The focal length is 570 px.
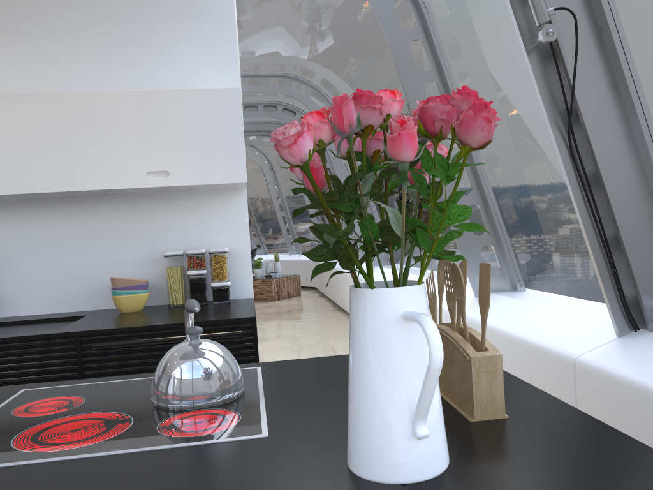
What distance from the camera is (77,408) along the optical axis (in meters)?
1.32

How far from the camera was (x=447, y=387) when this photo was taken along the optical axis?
121 centimetres

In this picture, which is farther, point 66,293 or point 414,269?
point 414,269

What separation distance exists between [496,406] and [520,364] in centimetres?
194

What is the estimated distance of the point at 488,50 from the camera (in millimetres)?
3202

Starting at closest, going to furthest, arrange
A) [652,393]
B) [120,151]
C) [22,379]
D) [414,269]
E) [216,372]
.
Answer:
[216,372] < [652,393] < [22,379] < [120,151] < [414,269]

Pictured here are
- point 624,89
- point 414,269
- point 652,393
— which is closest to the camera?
point 652,393

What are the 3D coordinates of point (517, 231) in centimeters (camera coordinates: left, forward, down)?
(-123, 365, -9)

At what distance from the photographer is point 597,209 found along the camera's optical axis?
2351 mm

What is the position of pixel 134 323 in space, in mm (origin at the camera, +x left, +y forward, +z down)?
(892, 2634, 367)

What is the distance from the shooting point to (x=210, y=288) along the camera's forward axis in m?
3.39

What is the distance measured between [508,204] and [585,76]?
144cm

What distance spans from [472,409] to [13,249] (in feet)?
9.84

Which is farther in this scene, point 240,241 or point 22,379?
point 240,241

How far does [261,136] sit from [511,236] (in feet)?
27.2

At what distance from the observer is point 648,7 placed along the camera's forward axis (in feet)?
6.70

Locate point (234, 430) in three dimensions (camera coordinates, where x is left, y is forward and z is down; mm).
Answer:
(178, 1094, 360)

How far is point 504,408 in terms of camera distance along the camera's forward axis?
1.07m

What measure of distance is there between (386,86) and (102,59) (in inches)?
103

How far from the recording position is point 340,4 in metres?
4.78

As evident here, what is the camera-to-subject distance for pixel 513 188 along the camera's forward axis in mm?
3505

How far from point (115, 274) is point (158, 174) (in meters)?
0.71
